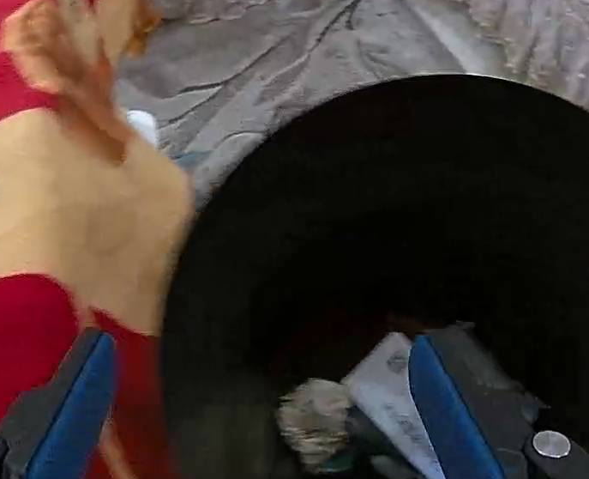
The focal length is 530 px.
[request] Can you tell me which is farther away, point [37, 220] or point [117, 55]?
[reply] Point [117, 55].
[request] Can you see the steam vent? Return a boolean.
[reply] False
[request] Okay, point [325, 45] versus point [53, 160]: which one's closer to the camera?
[reply] Point [53, 160].
